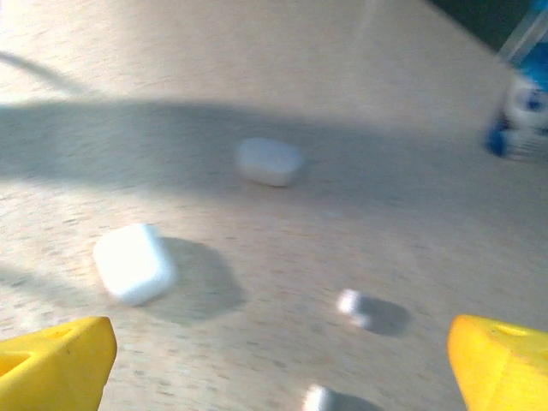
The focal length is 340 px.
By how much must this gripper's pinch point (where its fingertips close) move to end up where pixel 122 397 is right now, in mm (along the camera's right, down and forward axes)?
(-95, 80, 109)

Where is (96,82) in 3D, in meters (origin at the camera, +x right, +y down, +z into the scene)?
(-0.201, -0.142, 0.374)

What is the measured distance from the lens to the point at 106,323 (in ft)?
0.293

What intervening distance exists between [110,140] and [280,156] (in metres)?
0.167

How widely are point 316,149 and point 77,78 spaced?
0.917 feet

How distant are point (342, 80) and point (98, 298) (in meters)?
0.378

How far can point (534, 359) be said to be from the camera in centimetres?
6.6

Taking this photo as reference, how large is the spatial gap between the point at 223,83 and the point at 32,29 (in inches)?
10.03

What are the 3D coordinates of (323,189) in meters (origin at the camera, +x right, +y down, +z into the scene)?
(0.046, -0.019, 0.323)

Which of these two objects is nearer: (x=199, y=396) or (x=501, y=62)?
(x=199, y=396)

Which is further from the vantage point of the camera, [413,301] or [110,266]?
[413,301]

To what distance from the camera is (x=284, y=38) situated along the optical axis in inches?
19.14

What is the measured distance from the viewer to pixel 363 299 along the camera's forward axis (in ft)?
0.856

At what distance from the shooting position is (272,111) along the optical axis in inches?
15.06

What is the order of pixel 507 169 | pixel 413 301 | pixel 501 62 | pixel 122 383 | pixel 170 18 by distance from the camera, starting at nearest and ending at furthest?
1. pixel 122 383
2. pixel 413 301
3. pixel 507 169
4. pixel 170 18
5. pixel 501 62

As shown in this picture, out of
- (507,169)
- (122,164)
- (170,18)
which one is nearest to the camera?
(122,164)

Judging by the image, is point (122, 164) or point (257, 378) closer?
point (257, 378)

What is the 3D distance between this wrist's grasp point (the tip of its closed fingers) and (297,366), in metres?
0.152

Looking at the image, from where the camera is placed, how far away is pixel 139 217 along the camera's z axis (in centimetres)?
27.8

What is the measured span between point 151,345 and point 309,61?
39.8 cm

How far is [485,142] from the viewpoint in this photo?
39.9 cm

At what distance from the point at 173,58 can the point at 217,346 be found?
13.95 inches

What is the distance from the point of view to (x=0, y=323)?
0.217 metres

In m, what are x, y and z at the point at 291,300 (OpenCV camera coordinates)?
(0.012, 0.069, 0.253)

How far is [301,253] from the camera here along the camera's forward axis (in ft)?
0.913

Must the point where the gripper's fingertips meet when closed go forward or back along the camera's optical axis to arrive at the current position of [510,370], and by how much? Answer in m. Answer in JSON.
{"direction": "back", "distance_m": 0.023}

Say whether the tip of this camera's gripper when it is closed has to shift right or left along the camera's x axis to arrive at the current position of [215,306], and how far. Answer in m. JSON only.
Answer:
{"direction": "left", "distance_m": 0.045}
